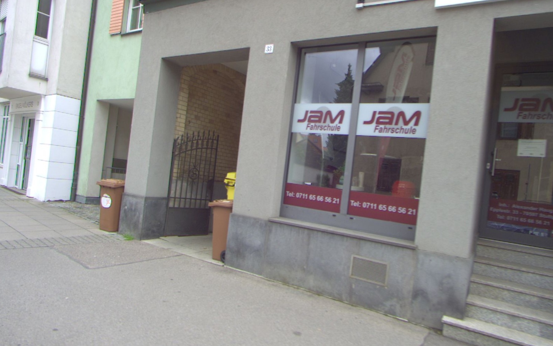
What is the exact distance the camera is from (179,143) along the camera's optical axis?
7.20 m

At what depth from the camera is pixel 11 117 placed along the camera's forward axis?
466 inches

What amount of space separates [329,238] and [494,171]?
7.66ft

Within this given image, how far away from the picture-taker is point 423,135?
4.26 meters

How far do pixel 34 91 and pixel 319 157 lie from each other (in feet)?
25.9

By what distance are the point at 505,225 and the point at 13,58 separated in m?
11.2

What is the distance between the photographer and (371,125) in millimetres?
4600

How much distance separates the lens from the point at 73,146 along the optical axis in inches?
390

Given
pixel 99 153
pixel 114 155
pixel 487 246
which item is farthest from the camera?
pixel 114 155

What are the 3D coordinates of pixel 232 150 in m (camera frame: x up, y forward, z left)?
(0.51, 8.69, 1.03)

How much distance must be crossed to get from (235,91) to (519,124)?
5854 millimetres

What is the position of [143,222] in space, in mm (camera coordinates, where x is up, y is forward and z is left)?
(-847, 6548, 2339)

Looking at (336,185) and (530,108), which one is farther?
(336,185)

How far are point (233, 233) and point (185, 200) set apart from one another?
2335 mm

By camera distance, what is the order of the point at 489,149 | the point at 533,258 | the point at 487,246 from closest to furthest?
the point at 533,258, the point at 487,246, the point at 489,149

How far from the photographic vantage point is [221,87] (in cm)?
822

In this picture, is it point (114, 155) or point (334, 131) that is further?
point (114, 155)

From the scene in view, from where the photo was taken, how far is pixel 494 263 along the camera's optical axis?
4.33 metres

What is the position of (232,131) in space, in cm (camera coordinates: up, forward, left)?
(94, 864, 102)

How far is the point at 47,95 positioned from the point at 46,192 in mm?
2438

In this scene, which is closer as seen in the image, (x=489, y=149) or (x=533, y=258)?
(x=533, y=258)

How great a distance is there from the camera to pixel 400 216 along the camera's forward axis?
431 cm

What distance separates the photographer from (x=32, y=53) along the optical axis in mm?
9842
